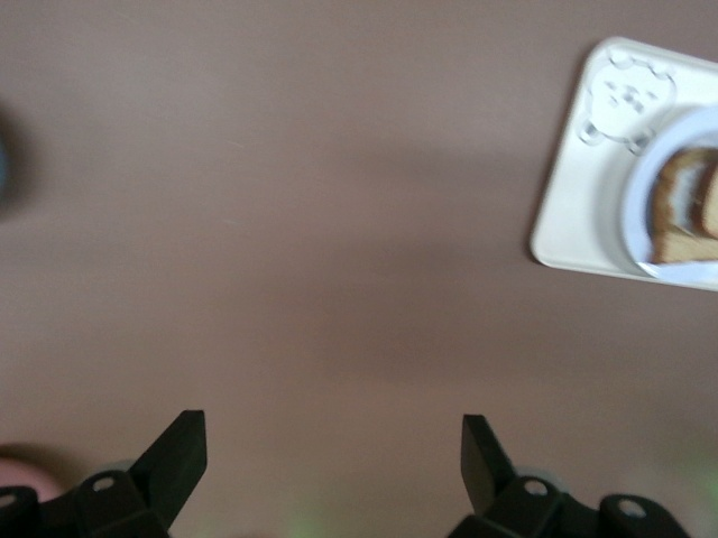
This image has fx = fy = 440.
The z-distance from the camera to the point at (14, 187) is 44 cm.
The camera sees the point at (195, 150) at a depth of 46 cm.
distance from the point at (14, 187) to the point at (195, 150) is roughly 19 cm
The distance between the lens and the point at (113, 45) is 42 cm.
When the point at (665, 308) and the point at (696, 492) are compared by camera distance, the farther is the point at (696, 492).
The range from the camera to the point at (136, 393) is 54 cm.
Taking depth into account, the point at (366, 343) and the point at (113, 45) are 42 cm apart.
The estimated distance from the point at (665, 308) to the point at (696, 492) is 40 cm.
